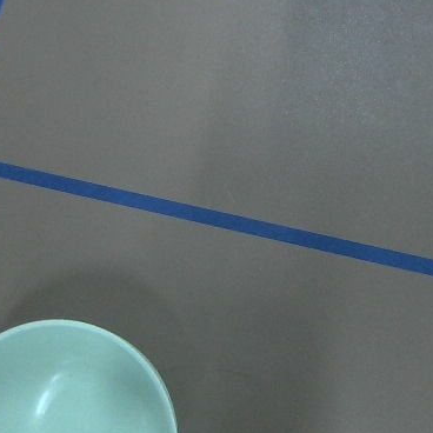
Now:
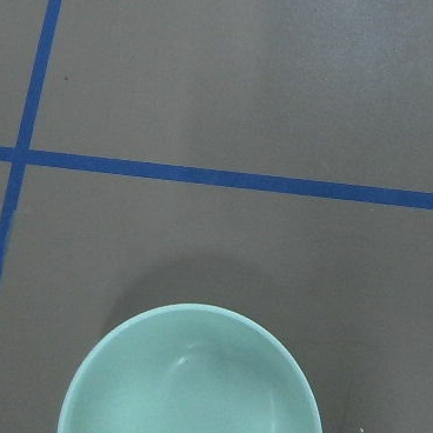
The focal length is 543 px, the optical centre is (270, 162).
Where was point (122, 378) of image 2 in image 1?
[1, 386]
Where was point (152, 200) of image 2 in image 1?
[60, 213]
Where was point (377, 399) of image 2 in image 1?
[249, 431]
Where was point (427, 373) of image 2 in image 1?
[301, 410]
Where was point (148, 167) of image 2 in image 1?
[61, 181]
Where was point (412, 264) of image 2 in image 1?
[300, 302]
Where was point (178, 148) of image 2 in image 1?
[92, 166]
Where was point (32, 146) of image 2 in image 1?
out of view
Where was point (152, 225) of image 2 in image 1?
[56, 237]
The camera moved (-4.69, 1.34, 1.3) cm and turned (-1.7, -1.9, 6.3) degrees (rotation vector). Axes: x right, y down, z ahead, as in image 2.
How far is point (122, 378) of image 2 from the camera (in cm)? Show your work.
Same point in image 1: (1, 386)
Lens distortion: small
Without the rotation = (1, 386) rotated by (1.7, 1.9, -6.3) degrees = (51, 391)
Shift in x = 51 - 122 = -71 px
Pixels from centre = 51 - 270 = -219 px
Depth = (focal length × move right - pixels from centre × move ahead) / shift = (543 × (-4.69) - (-219) × 1.3) / (-71) = (-2546.67 - (-284.7)) / (-71) = -2261.97 / (-71) = 31.9 cm
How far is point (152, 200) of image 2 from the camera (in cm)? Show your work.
Same point in image 1: (60, 213)
Lens distortion: small
Without the rotation = (60, 213) rotated by (1.7, 1.9, -6.3) degrees = (87, 218)
Shift in x = 87 - 152 = -65 px
Pixels from centre = 87 - 270 = -183 px
Depth = (focal length × move right - pixels from centre × move ahead) / shift = (543 × (-4.69) - (-183) × 1.3) / (-65) = (-2546.67 - (-237.9)) / (-65) = -2308.77 / (-65) = 35.5 cm
